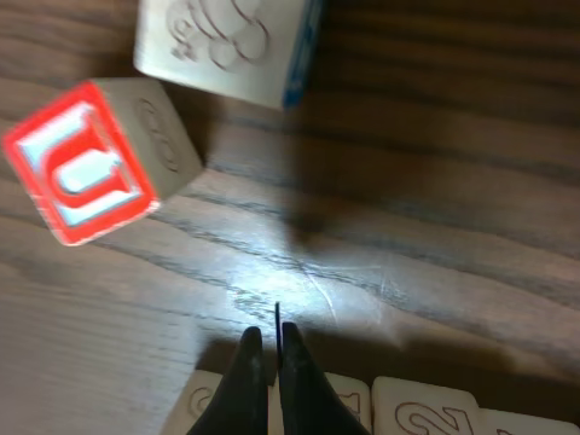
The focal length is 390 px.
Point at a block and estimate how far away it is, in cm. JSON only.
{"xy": [102, 155], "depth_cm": 8.5}
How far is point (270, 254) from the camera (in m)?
0.118
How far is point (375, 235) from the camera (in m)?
0.109
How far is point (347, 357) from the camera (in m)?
0.124
